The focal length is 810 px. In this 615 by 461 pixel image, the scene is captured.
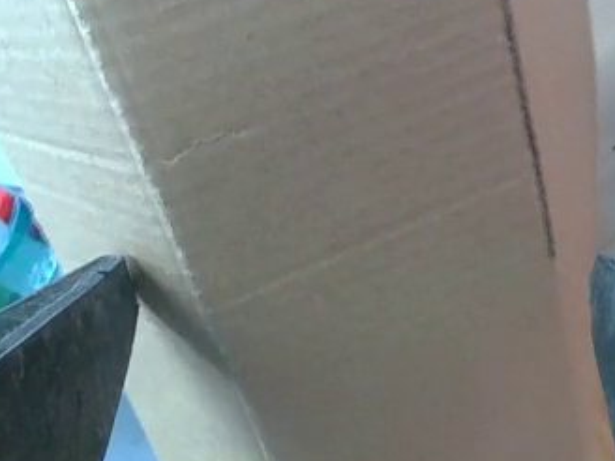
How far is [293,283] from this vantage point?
0.14m

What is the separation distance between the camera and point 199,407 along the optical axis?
16.5cm

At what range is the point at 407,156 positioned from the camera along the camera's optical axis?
13.5cm

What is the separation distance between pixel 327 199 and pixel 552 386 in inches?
2.60

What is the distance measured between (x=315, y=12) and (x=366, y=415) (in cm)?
7.7

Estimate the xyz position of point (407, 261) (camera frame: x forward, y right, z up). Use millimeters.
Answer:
(143, 18, -5)

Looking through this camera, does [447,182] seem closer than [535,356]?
Yes

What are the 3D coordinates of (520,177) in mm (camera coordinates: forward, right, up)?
(140, 38, 10)

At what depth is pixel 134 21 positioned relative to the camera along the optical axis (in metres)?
0.12

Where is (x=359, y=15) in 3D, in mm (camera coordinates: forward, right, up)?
(123, 8, 33)

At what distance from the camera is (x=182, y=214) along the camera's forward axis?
0.13 metres

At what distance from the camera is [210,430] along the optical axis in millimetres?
168

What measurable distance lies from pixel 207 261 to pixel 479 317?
0.05 metres

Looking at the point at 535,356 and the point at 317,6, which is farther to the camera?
the point at 535,356

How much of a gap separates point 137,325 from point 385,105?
7.3cm

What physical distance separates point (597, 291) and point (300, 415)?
59 millimetres

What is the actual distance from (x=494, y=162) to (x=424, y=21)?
0.03m

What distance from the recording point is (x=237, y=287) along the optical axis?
13.8 cm

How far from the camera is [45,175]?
0.16 metres

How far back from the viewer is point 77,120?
0.441 ft
